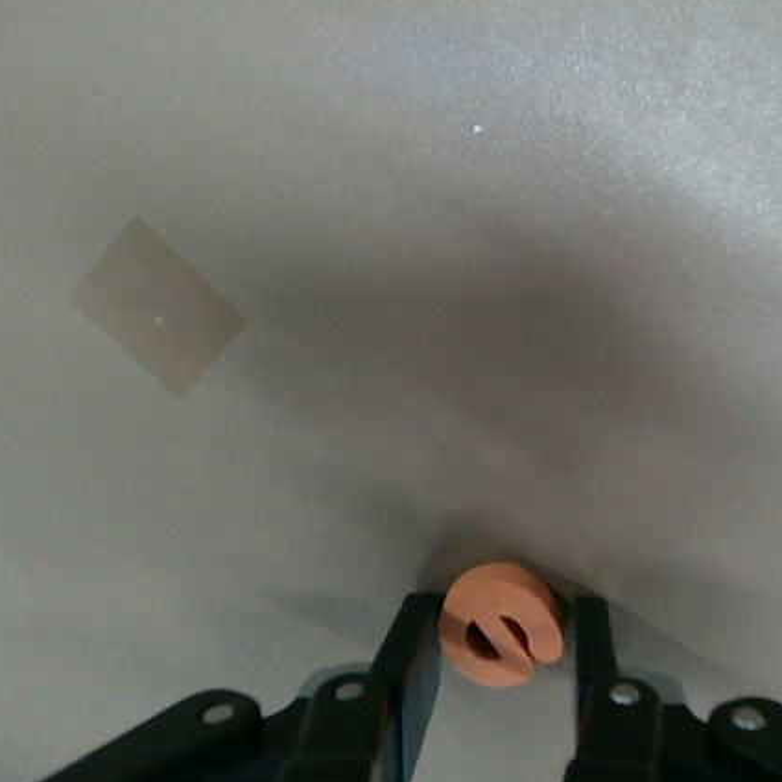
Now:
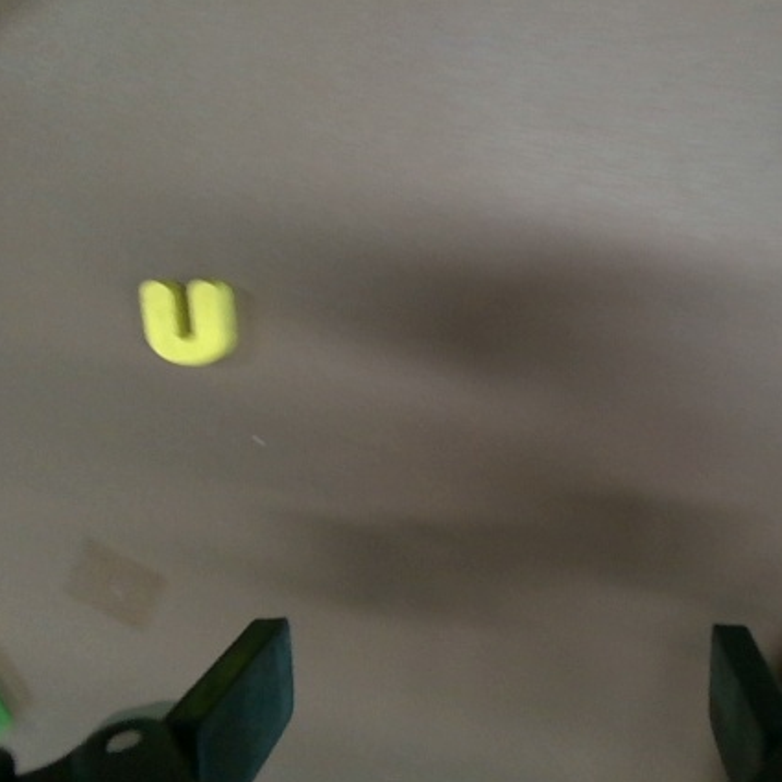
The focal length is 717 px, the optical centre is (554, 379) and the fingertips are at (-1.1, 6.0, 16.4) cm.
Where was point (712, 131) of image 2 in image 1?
out of view
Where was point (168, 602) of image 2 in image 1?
[235, 359]
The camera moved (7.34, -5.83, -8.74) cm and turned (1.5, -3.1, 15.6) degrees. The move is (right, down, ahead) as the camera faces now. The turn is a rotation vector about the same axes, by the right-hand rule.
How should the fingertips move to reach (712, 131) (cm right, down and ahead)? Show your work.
In image 1: out of view, so can't triangulate
Estimated depth ≈ 20.0 cm
Right of the camera = (x - centre x) * depth / focal length = (712 - 554) * 20.0 / 717 = 4.4 cm
Down from the camera = (y - centre y) * depth / focal length = (131 - 379) * 20.0 / 717 = -6.9 cm
Offset = (right, down, depth) - fingertips = (4.4, -6.9, 20.0) - (-1.1, 6.0, 16.4) = (5.5, -12.9, 3.6) cm
If I closed now, would that point be between the fingertips? no
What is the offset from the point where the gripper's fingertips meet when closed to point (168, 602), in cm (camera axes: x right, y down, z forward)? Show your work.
In image 1: (235, 359)
Lens distortion: small
Corrected for the turn = (235, 359) rotated by (-1.5, 3.1, -15.6) degrees = (288, 457)
Parallax in y = 457 - 602 = -145 px
Pixels from centre = 457 - 379 = 78 px
Depth = (focal length * move down - pixels from centre * move ahead) / parallax = (717 * (-5.83) - 78 * (-8.74)) / (-145) = (-4180.11 - (-681.72)) / (-145) = -3498.39 / (-145) = 24.1 cm
Right of the camera ≈ -13.1 cm
Down from the camera ≈ 7.6 cm
Offset = (right, down, depth) - fingertips = (-13.1, 7.6, 24.1) - (-1.1, 6.0, 16.4) = (-12.0, 1.6, 7.7) cm
If I closed now, would that point be between the fingertips? no
